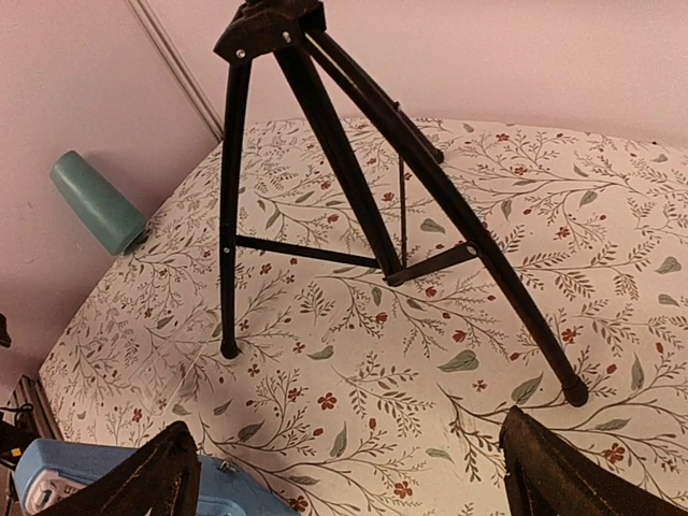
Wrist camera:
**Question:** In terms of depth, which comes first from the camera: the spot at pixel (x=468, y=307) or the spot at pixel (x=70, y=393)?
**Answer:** the spot at pixel (x=468, y=307)

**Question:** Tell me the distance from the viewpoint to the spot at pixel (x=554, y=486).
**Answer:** roughly 6.6 cm

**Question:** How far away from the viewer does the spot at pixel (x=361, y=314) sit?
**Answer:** roughly 35.5 cm

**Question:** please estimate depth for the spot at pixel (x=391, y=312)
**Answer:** roughly 34.5 cm

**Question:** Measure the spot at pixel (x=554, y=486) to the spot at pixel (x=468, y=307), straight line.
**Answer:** roughly 25.8 cm

